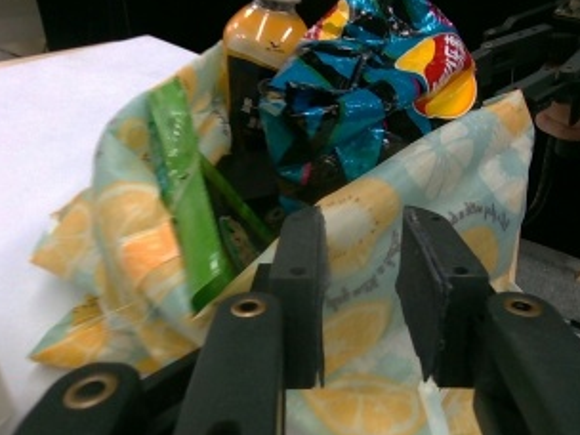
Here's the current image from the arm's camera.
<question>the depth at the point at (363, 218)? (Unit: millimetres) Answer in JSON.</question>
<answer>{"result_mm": 135}</answer>
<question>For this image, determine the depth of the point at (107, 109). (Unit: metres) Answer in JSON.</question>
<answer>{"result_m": 0.412}</answer>
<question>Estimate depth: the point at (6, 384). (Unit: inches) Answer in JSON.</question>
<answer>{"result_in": 7.9}</answer>
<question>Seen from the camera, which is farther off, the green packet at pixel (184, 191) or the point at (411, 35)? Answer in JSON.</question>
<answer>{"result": "point at (411, 35)"}</answer>
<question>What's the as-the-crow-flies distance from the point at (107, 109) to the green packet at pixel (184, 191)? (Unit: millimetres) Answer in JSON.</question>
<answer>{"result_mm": 313}</answer>
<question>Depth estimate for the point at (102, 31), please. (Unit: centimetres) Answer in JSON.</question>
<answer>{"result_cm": 135.1}</answer>
